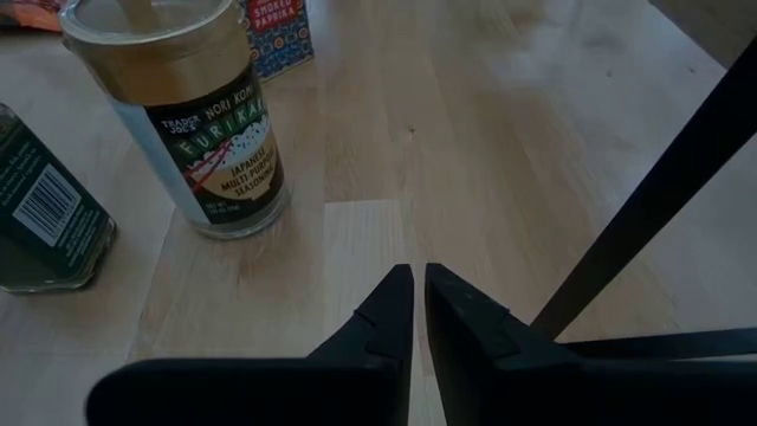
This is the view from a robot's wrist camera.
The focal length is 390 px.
Quick check: fingertips to the tan-lidded jar at (x=163, y=51), along the approach axis, how far?
[A] 6in
[B] 1in
[C] 2in
[D] 3in
[C]
how far from the box at (x=277, y=27) are the gripper tips right now
[A] 10in
[B] 3in
[C] 6in
[A]
Side of the tan-lidded jar at (x=163, y=51) with respect to the end effector: left or right?
[A] right
[B] left
[B]
